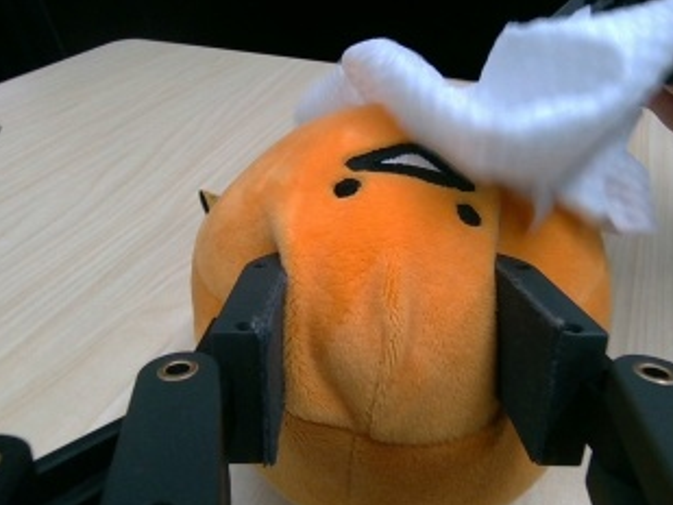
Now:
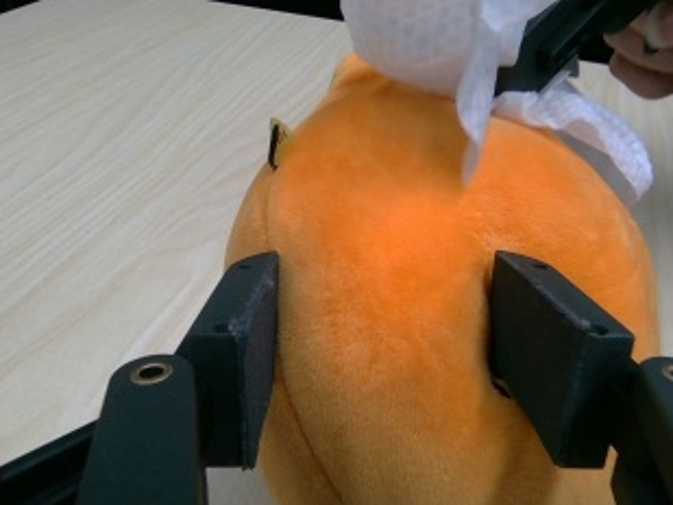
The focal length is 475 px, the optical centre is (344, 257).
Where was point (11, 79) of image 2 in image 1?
[35, 131]
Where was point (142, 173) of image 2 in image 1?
[141, 225]
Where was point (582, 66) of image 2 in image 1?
hidden
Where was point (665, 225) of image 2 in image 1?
out of view
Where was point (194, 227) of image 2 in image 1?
[183, 284]
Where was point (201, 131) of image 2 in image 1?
[205, 182]
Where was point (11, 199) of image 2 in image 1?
[12, 252]
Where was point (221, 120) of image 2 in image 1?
[226, 170]
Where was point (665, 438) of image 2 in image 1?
on the gripper
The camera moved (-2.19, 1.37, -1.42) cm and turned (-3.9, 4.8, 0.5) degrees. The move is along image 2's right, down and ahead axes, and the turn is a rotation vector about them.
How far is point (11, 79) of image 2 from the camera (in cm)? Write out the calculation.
Match in image 1: (35, 131)
Lens distortion: small
Corrected for the turn = (35, 131) rotated by (3.9, -4.8, -0.5) degrees = (-34, 90)
Disparity in x = -34 − 11 = -45 px
Pixels from centre = -34 − 344 = -378 px
Depth = (focal length × move right − pixels from centre × move ahead) ÷ disparity = (475 × (-2.19) − (-378) × (-1.42)) ÷ (-45) = (-1040.25 − 536.76) ÷ (-45) = -1577.01 ÷ (-45) = 35.0 cm
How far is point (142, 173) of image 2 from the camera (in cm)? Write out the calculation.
Match in image 1: (141, 225)
Lens distortion: small
Corrected for the turn = (141, 225) rotated by (3.9, -4.8, -0.5) degrees = (90, 192)
Disparity in x = 90 − 142 = -52 px
Pixels from centre = 90 − 344 = -254 px
Depth = (focal length × move right − pixels from centre × move ahead) ÷ disparity = (475 × (-2.19) − (-254) × (-1.42)) ÷ (-52) = (-1040.25 − 360.68) ÷ (-52) = -1400.93 ÷ (-52) = 26.9 cm
